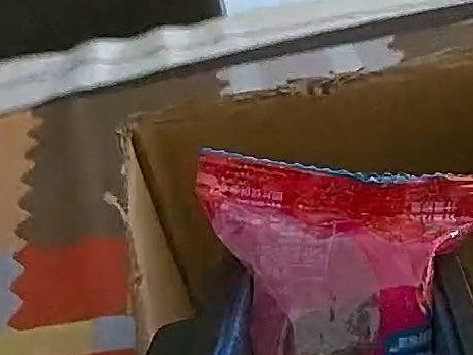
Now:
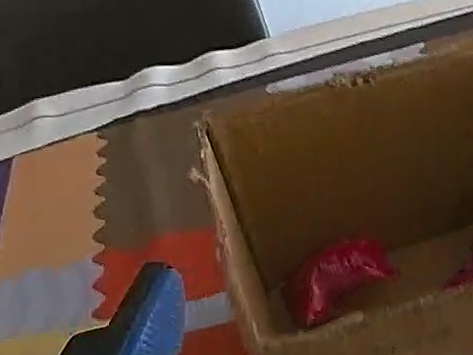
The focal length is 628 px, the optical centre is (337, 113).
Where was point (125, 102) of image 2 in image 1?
[65, 78]
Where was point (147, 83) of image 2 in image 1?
[90, 57]
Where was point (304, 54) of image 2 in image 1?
[260, 39]
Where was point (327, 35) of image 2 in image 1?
[287, 19]
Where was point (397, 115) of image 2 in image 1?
[357, 130]
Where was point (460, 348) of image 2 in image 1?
out of view
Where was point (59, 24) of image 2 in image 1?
out of view
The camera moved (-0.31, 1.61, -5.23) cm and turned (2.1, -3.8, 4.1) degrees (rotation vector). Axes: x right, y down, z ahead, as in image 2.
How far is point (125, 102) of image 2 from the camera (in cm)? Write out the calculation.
Match in image 1: (65, 78)
Lens distortion: too large to triangulate
Depth by eye: about 62.0 cm
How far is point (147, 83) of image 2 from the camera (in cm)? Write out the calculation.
Match in image 1: (90, 57)
Lens distortion: too large to triangulate
Depth by eye: about 64.1 cm
